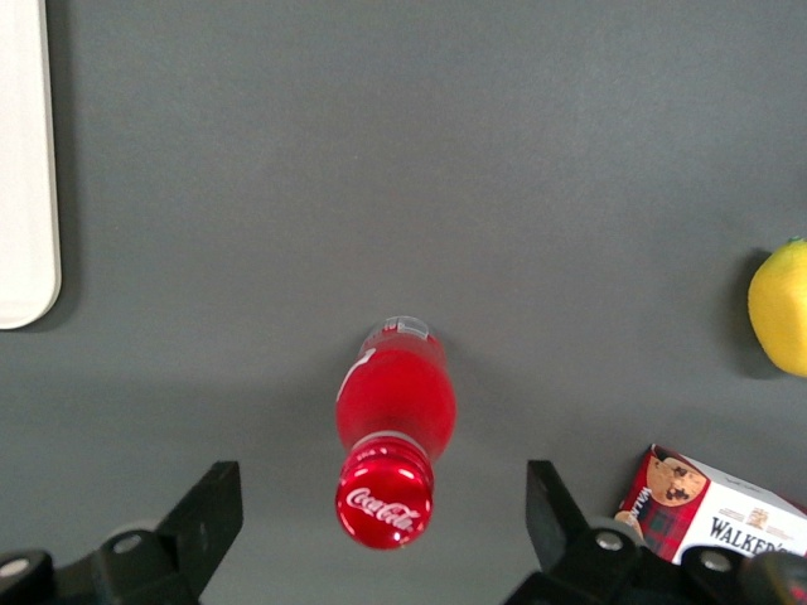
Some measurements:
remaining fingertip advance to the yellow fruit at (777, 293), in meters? 0.139 meters
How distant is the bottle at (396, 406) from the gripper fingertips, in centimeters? 3.1 centimeters
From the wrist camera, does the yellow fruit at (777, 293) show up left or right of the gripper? Right
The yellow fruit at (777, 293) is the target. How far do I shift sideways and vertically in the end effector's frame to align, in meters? Right by 0.228 meters, up by 0.042 meters
